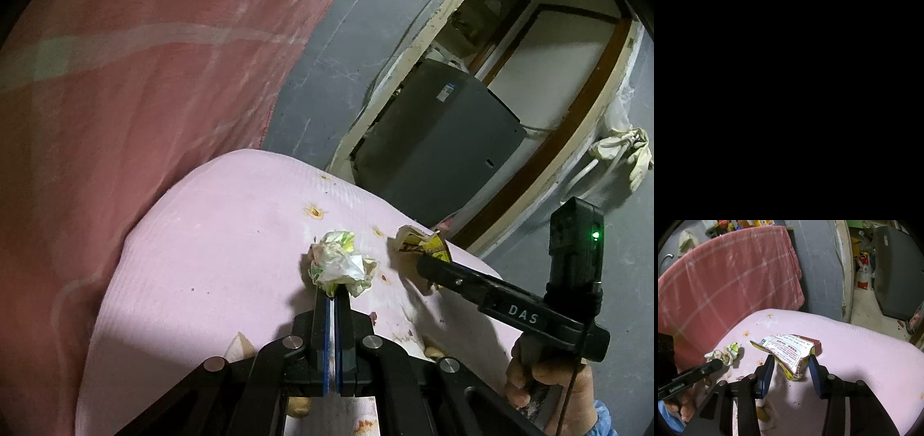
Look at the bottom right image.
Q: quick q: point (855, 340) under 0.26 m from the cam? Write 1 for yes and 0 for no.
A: 1
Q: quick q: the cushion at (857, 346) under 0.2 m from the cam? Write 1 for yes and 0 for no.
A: 1
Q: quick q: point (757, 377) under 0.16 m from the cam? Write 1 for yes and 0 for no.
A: 1
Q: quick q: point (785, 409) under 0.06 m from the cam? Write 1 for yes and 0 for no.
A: 0
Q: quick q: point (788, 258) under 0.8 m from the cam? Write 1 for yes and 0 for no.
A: 1
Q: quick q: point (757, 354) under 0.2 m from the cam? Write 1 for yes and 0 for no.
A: 1
